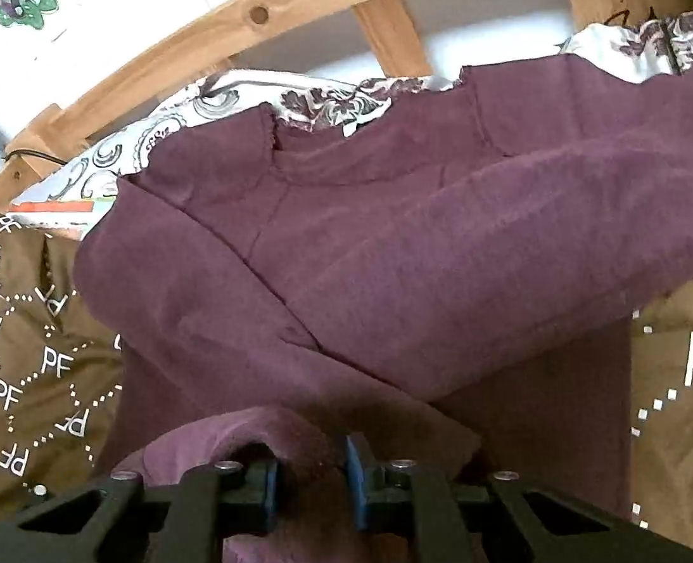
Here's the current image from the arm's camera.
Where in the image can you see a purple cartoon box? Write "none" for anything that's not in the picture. none
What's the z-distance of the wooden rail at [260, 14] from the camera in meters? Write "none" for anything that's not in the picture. 0.402 m
